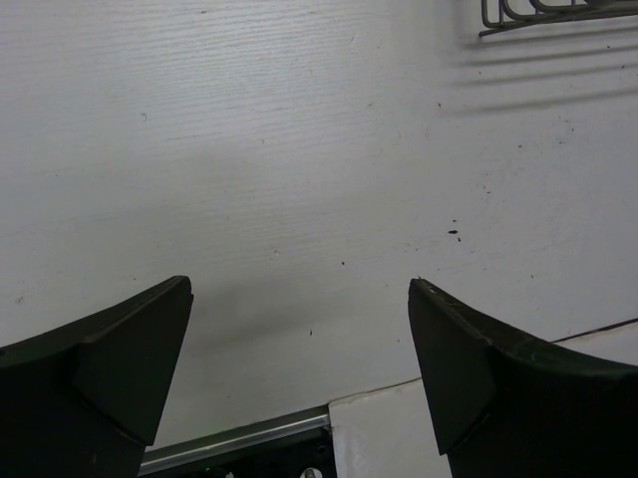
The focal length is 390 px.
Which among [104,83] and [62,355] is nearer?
[62,355]

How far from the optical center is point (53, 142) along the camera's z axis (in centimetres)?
23.5

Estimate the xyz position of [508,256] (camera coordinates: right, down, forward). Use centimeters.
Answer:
(16.6, 1.1, 32.8)

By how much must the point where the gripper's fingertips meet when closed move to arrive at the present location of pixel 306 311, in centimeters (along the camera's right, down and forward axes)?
(0.2, 3.5, 14.5)

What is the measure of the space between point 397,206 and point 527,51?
0.16 metres

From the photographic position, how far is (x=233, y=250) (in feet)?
0.90

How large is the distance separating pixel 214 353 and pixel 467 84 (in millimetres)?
272

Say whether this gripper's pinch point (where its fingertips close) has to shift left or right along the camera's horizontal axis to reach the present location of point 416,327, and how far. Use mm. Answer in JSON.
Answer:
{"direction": "right", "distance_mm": 42}

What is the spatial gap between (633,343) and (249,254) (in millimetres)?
381

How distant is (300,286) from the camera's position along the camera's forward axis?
0.950 feet

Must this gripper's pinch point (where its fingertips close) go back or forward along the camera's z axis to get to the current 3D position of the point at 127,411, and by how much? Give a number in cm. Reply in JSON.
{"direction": "back", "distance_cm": 4.9}

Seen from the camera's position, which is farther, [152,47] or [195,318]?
[195,318]

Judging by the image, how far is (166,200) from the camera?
0.843 feet

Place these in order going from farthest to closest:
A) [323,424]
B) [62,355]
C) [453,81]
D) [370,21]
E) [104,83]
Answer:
[323,424]
[453,81]
[370,21]
[104,83]
[62,355]

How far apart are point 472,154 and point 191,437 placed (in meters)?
0.30

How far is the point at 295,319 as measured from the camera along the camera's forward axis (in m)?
0.29

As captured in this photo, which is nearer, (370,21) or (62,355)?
(62,355)

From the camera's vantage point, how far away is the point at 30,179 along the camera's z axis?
23.6 cm

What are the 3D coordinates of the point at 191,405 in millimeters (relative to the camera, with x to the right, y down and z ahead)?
(-89, 121, 288)

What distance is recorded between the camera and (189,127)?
252mm

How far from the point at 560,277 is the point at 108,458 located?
37.0 centimetres

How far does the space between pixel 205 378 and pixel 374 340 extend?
0.13m

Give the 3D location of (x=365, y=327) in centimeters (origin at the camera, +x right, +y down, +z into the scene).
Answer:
(4.3, 6.7, 30.9)

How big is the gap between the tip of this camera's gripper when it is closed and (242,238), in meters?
0.13

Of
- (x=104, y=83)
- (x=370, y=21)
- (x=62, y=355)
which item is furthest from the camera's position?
(x=370, y=21)

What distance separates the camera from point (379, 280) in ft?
1.00

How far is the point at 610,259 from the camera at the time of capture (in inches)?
13.87
